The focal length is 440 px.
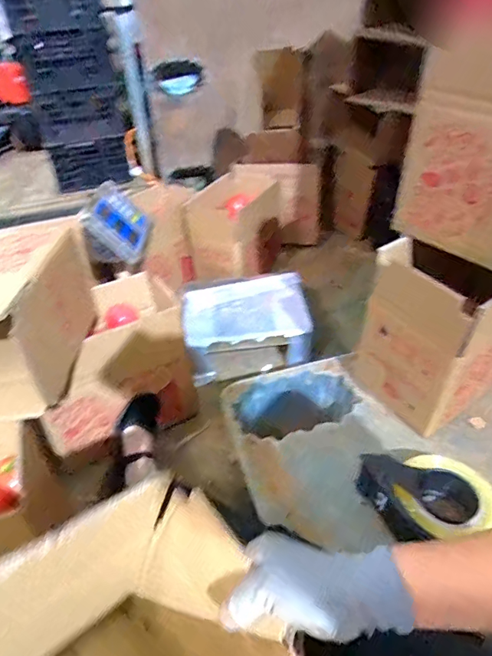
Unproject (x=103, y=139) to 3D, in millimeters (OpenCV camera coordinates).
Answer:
(-775, -1030, 2413)

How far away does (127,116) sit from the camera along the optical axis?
2.23m

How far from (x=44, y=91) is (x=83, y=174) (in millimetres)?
453

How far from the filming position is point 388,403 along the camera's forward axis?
29.61 inches

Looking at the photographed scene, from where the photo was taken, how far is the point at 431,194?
612mm

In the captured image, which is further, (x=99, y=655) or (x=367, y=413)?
(x=367, y=413)

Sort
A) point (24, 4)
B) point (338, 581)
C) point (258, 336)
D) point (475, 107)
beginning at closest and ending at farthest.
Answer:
point (338, 581), point (475, 107), point (258, 336), point (24, 4)

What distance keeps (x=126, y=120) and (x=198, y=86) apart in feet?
1.72

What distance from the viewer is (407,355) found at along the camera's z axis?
683 millimetres

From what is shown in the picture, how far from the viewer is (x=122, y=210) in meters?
1.02

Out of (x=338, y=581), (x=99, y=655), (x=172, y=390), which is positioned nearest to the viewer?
(x=338, y=581)

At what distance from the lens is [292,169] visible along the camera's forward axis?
1503 mm

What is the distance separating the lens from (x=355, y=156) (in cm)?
156.1

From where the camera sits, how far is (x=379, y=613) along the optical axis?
0.964ft

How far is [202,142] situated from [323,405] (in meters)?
1.64

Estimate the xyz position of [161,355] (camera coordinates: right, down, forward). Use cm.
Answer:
(-16.9, 5.4, 88.1)

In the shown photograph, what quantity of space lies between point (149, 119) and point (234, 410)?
182.7cm

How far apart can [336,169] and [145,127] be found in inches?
41.03

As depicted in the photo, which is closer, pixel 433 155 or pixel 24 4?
pixel 433 155

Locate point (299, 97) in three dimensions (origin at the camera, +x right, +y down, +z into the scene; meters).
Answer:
(0.174, -0.754, 1.449)

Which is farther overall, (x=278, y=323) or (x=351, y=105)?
(x=351, y=105)

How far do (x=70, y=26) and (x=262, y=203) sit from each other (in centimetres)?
135.9

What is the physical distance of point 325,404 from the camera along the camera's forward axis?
0.87m
